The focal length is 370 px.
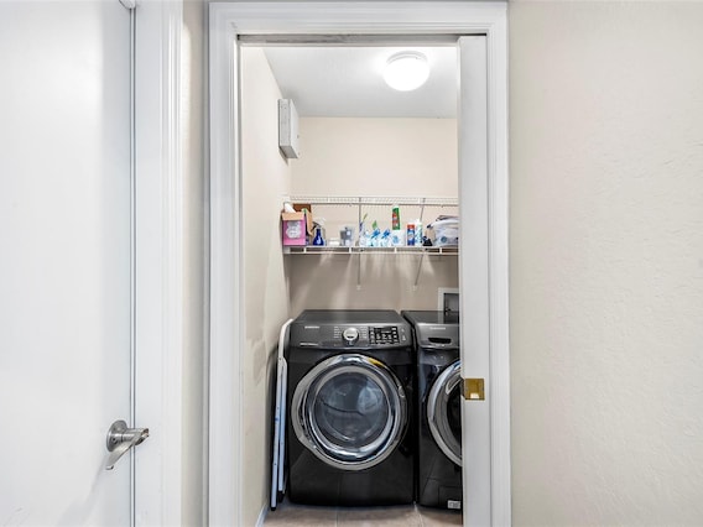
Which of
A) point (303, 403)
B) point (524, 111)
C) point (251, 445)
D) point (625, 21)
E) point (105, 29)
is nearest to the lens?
point (625, 21)

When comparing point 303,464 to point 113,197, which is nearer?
point 113,197

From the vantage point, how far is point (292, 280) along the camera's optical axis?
8.90 ft

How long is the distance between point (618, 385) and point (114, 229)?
3.32 feet

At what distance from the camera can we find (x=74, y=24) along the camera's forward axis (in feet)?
2.17

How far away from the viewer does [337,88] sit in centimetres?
232

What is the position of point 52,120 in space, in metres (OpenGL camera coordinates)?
(-0.50, 0.24, -0.61)

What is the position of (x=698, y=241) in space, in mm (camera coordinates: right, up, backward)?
(455, 28, -492)

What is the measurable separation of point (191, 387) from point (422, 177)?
226 cm

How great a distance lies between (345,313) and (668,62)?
214cm

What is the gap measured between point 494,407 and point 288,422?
1.25 m

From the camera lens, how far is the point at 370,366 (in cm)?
193

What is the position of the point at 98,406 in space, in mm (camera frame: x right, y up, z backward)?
(-504, -284, -729)

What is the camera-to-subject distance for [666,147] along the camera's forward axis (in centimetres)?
54

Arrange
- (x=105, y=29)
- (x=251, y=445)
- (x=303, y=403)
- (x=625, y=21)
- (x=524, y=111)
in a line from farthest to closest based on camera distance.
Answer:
(x=303, y=403) > (x=251, y=445) > (x=524, y=111) > (x=105, y=29) > (x=625, y=21)

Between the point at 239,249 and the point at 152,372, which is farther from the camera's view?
the point at 239,249

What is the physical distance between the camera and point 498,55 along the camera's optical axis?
1111mm

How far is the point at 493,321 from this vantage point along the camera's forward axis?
3.67 ft

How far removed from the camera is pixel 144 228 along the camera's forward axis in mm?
842

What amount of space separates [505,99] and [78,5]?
1.05 meters

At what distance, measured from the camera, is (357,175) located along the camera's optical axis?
2.77m

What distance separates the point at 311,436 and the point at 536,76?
183 cm

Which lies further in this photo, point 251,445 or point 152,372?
point 251,445
